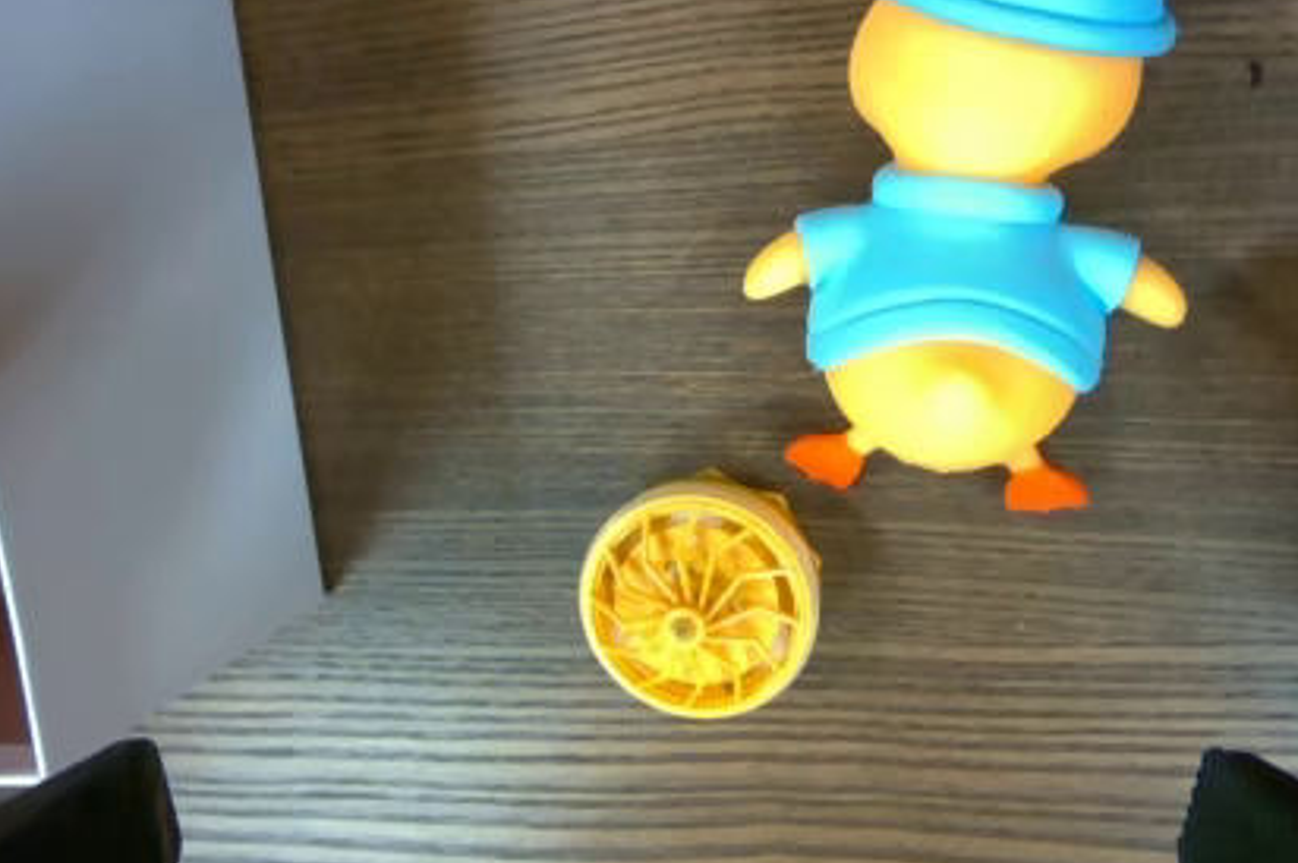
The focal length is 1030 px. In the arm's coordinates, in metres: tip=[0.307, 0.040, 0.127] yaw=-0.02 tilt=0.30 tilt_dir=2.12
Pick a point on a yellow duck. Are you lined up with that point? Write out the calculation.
Yellow duck: at (965, 291)
Going straight down, the gripper lands at: (790, 467)
Gap right in the image ≈ 0.032 m
Gap up in the image ≈ 0.042 m
Image right, in the arm's axes = (cos(yaw), sin(yaw)) = (cos(-0.02), sin(-0.02)) = (1.000, -0.020)
Image up, in the arm's axes = (-sin(yaw), cos(yaw)) = (0.020, 1.000)
Move = gap right × image right + gap up × image up = 0.032 × (1.000, -0.020) + 0.042 × (0.020, 1.000) = (0.033, 0.041) m
Goal = tip + move = (0.307, 0.040) + (0.033, 0.041) = (0.340, 0.081) m
Distance to move = √(0.033² + 0.041²) = 0.053 m
Lined up (within 0.02 m)? 0.053 ≥ 0.02, so no
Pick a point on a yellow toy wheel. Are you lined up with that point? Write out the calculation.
Yellow toy wheel: at (700, 590)
Going straight down, the gripper lands at: (790, 467)
Gap right in the image ≈ -0.017 m
Gap up in the image ≈ -0.023 m
Image right, in the arm's axes = (cos(yaw), sin(yaw)) = (cos(-0.02), sin(-0.02)) = (1.000, -0.020)
Image up, in the arm's axes = (-sin(yaw), cos(yaw)) = (0.020, 1.000)
Move = gap right × image right + gap up × image up = -0.017 × (1.000, -0.020) + (-0.023) × (0.020, 1.000) = (-0.017, -0.023) m
Goal = tip + move = (0.307, 0.040) + (-0.017, -0.023) = (0.290, 0.017) m
Distance to move = √((-0.017)² + (-0.023)²) = 0.029 m
Lined up (within 0.02 m)? 0.029 ≥ 0.02, so no
